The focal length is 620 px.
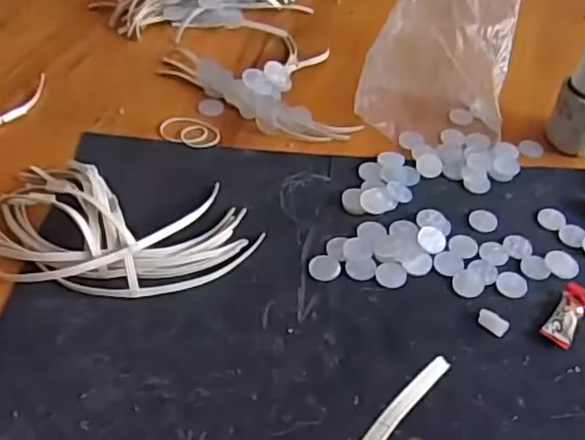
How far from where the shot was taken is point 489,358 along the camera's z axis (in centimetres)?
44.3

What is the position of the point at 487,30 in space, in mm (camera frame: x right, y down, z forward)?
(214, -205, 685)

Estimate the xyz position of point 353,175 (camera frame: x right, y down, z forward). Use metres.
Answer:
(0.059, -0.041, 0.587)

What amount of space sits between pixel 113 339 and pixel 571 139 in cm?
46.7

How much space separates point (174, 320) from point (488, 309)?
0.788ft

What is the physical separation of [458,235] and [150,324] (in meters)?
0.265

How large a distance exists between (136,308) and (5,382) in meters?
0.099

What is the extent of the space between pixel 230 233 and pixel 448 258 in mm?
185

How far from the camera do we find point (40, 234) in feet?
1.694

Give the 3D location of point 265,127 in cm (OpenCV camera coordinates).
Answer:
(-2.5, -8.9, 62.9)

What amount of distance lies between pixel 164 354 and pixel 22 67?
39.5cm

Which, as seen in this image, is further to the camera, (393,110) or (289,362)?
(393,110)

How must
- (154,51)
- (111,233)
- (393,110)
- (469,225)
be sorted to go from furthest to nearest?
1. (154,51)
2. (393,110)
3. (469,225)
4. (111,233)

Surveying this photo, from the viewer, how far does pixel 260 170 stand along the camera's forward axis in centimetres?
59.0

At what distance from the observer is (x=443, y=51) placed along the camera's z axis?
0.631 metres

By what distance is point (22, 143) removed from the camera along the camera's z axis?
1.990ft

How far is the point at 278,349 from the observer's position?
1.482 feet

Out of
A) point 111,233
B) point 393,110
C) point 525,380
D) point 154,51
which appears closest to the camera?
point 525,380

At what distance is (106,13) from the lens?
2.556ft

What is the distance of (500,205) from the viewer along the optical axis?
0.565 metres

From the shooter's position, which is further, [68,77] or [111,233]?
[68,77]

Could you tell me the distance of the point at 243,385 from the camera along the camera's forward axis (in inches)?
16.95

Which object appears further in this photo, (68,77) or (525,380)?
(68,77)
